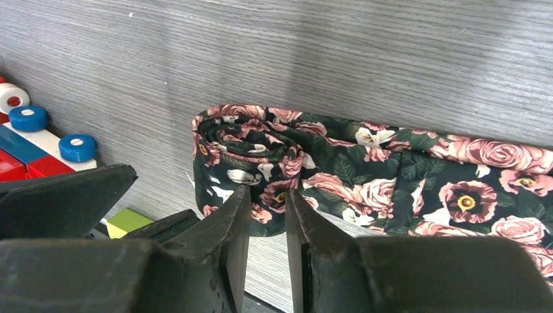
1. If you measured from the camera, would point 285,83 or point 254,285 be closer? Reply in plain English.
Going with point 285,83.
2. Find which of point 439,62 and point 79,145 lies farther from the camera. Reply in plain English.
The farther one is point 79,145.
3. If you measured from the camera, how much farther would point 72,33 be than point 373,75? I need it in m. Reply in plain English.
0.073 m.
